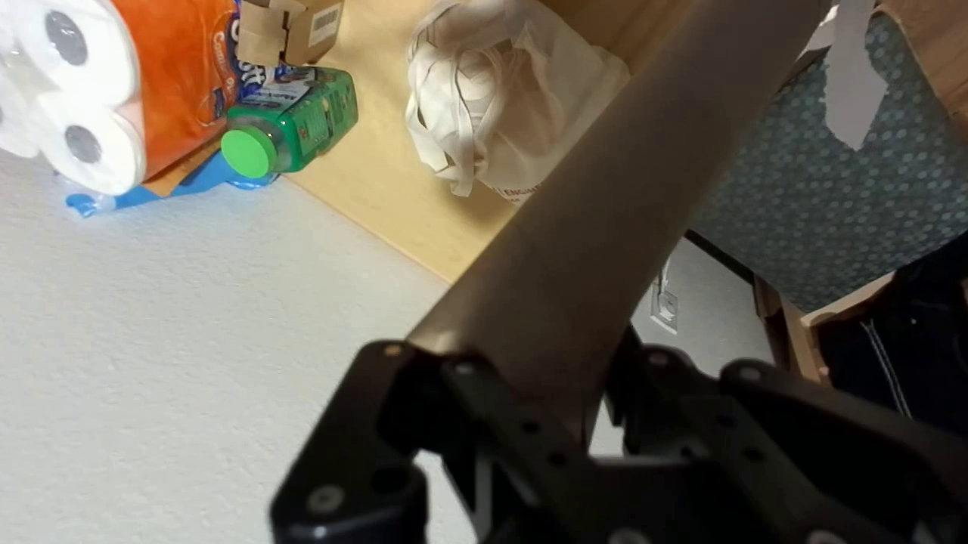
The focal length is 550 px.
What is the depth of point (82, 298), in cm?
63.4
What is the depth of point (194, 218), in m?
0.771
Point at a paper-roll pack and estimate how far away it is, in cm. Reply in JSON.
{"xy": [125, 100], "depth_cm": 49.7}
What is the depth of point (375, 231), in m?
0.911
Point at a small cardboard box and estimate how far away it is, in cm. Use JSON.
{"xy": [287, 27], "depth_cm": 60.6}
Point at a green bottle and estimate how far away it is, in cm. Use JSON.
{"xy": [293, 118], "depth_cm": 63.5}
